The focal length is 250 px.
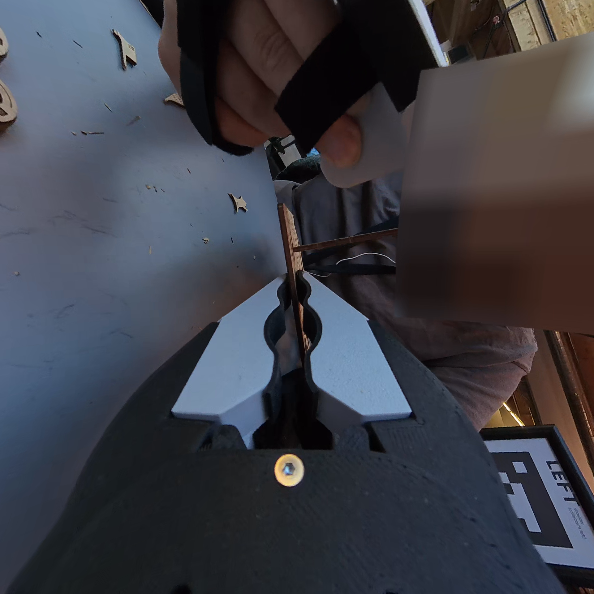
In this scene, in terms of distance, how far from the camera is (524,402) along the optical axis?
4685 mm

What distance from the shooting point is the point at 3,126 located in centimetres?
10.0

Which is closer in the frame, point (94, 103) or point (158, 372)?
point (158, 372)

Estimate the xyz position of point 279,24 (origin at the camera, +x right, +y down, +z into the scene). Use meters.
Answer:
(-0.006, -0.099, 0.090)

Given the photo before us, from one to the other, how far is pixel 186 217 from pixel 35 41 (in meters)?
0.104

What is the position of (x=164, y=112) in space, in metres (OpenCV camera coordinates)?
(-0.104, -0.145, 0.196)

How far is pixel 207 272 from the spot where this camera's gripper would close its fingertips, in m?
0.079

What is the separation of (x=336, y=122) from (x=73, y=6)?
0.184 metres

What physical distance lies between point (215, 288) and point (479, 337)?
0.323 metres

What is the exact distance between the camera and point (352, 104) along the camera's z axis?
0.090 m

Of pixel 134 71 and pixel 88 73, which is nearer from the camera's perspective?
pixel 88 73

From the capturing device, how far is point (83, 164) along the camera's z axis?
0.425ft

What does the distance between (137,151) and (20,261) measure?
10.3cm

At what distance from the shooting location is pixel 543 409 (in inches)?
166.26

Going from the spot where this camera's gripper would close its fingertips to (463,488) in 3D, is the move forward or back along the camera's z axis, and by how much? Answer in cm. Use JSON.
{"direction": "back", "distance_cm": 10.2}

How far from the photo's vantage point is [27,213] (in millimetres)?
104

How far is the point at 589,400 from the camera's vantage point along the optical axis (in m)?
3.698

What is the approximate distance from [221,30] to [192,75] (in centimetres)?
2.0

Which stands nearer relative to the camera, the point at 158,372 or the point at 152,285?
the point at 158,372

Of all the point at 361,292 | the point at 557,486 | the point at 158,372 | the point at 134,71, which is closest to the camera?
the point at 158,372

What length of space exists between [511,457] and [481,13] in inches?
273.18

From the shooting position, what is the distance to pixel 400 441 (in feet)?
0.192

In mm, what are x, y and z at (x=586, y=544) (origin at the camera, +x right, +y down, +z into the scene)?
(519, 444, 447)

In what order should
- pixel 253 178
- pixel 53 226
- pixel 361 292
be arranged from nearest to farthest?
pixel 53 226, pixel 253 178, pixel 361 292

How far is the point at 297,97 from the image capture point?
9.4 cm

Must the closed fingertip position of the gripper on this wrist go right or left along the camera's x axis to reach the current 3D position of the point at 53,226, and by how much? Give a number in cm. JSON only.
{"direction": "left", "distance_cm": 10.8}

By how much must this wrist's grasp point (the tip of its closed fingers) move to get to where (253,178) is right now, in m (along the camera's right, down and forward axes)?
(-0.054, -0.133, 0.158)
